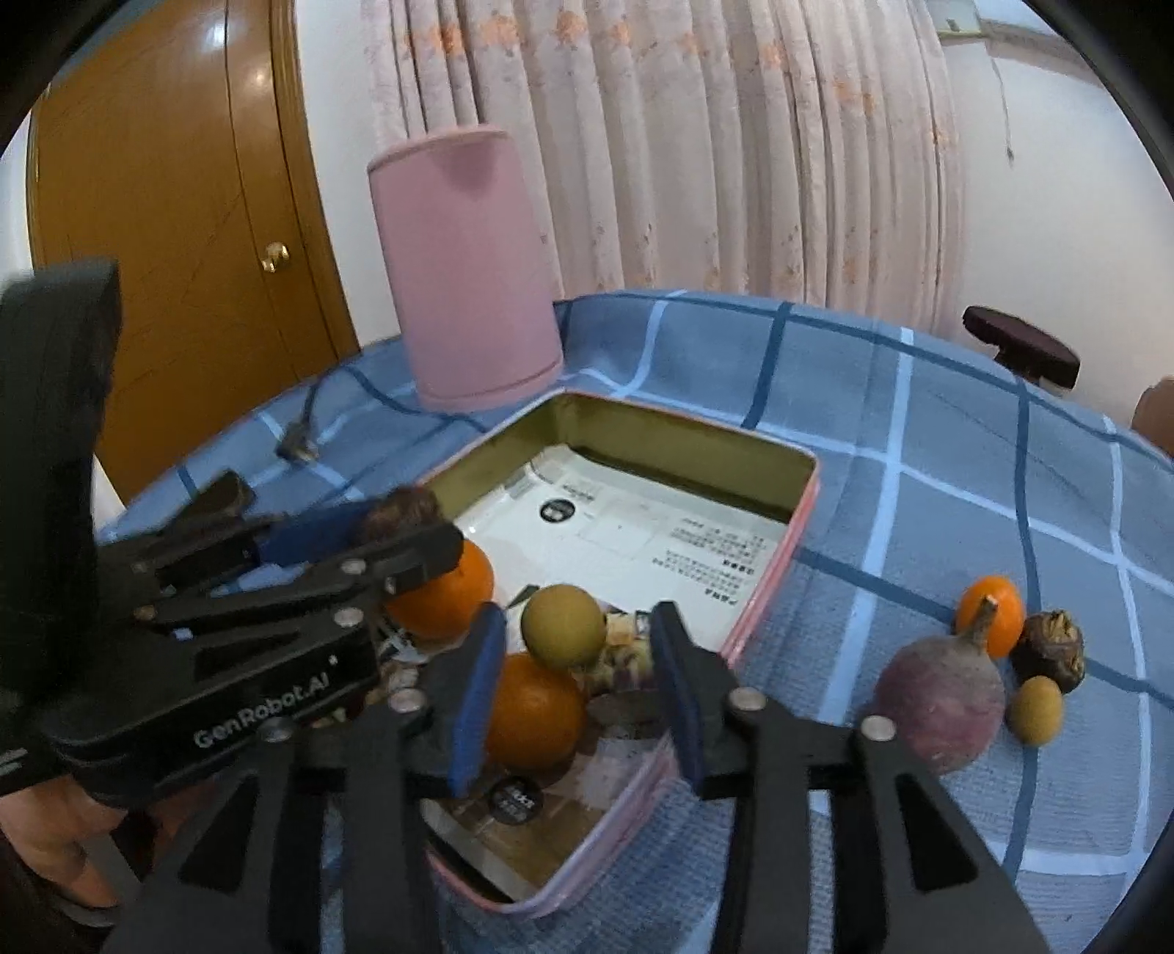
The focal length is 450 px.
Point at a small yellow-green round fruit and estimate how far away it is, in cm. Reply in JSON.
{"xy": [564, 627], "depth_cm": 11.3}
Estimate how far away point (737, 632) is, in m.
0.116
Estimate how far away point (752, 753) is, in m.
0.063
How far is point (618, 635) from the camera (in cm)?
13.4
